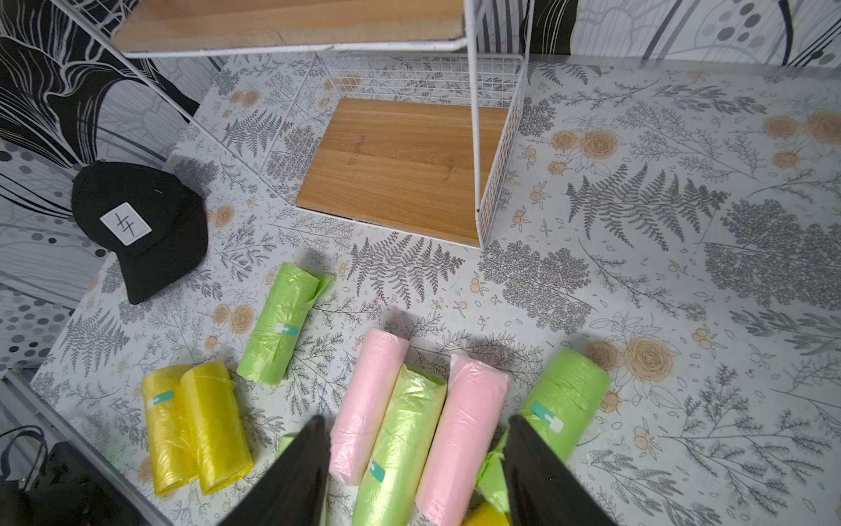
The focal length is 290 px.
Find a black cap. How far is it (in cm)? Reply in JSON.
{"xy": [138, 212], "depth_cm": 45.5}
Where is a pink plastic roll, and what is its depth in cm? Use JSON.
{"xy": [381, 358], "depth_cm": 31.3}
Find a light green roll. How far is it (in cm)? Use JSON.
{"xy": [562, 404], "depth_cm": 25.7}
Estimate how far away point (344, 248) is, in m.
0.415
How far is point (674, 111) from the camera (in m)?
0.353
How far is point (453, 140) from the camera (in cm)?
40.8
